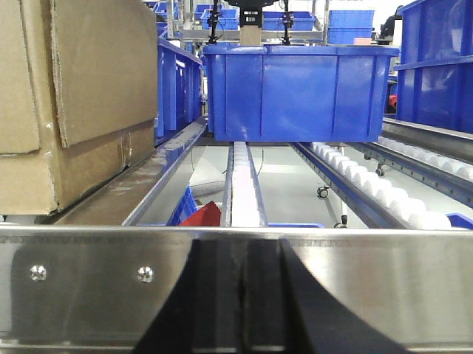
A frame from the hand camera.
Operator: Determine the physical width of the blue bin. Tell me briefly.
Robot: 17.1 centimeters wide.
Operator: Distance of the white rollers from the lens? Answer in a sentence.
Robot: The white rollers sit about 42.3 centimeters away.
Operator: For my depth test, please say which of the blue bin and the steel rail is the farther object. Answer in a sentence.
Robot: The blue bin is farther.
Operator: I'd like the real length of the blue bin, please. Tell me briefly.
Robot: Somewhere around 32.1 centimeters.
